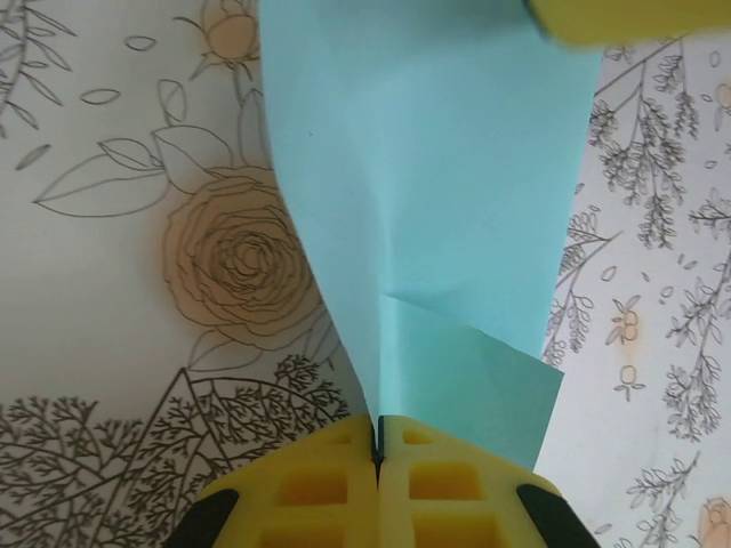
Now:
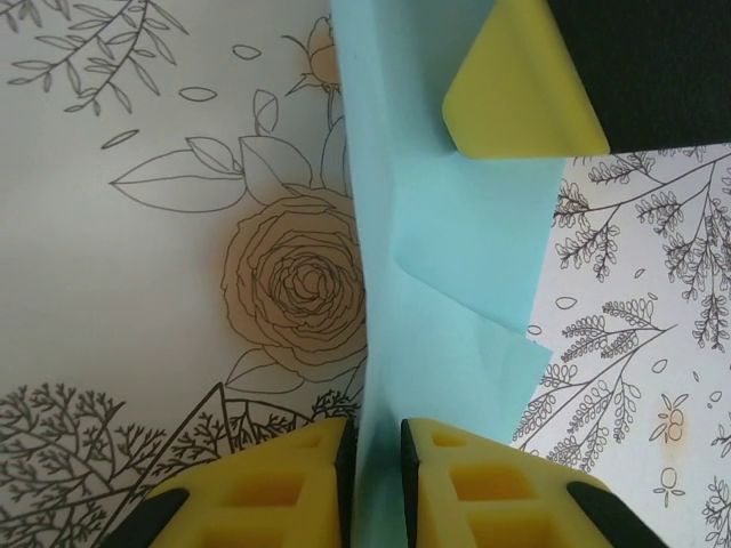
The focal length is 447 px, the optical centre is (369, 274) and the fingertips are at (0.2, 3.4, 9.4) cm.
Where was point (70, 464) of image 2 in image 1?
[59, 464]
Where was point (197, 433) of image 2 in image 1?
[171, 416]
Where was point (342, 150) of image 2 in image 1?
[257, 124]
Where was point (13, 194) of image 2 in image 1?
out of view
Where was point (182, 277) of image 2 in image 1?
[125, 278]
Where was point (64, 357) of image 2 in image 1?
[28, 369]
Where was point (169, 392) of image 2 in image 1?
[136, 384]
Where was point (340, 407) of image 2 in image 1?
[301, 368]
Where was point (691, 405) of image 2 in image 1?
[644, 305]
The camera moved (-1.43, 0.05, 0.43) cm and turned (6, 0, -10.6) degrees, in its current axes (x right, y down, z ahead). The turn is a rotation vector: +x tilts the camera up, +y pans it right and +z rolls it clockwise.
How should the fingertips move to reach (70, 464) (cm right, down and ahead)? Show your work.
In image 1: (59, 464)
Lens distortion: small
With the camera's turn undone = (59, 464) rotated by (-6, 0, 10.6) degrees = (10, 457)
Parallax in x = 10 − 70 = -60 px
Pixels from centre = 10 − 369 = -359 px
Depth = (focal length × move right − pixels from centre × move ahead) / parallax = (447 × (-1.43) − (-359) × 0.43) / (-60) = (-639.21 − (-154.37)) / (-60) = -484.84 / (-60) = 8.1 cm
Right of the camera = (x − centre x) × depth / focal length = (70 − 369) × 8.1 / 447 = -5.4 cm
Down from the camera = (y − centre y) × depth / focal length = (464 − 274) × 8.1 / 447 = 3.4 cm
Offset = (right, down, depth) − fingertips = (-5.4, 3.4, 8.1) − (0.2, 3.4, 9.4) = (-5.6, 0.0, -1.3) cm
Between the fingers? no
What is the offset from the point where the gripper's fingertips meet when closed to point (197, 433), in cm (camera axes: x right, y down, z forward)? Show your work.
In image 1: (171, 416)
Lens distortion: small
With the camera's turn undone = (171, 416) rotated by (-6, 0, 10.6) degrees = (136, 428)
Parallax in x = 136 − 197 = -61 px
Pixels from centre = 136 − 369 = -233 px
Depth = (focal length × move right − pixels from centre × move ahead) / parallax = (447 × (-1.43) − (-233) × 0.43) / (-61) = (-639.21 − (-100.19)) / (-61) = -539.02 / (-61) = 8.8 cm
Right of the camera = (x − centre x) × depth / focal length = (197 − 369) × 8.8 / 447 = -3.4 cm
Down from the camera = (y − centre y) × depth / focal length = (433 − 274) × 8.8 / 447 = 3.1 cm
Offset = (right, down, depth) − fingertips = (-3.4, 3.1, 8.8) − (0.2, 3.4, 9.4) = (-3.6, -0.3, -0.6) cm
Between the fingers? maybe
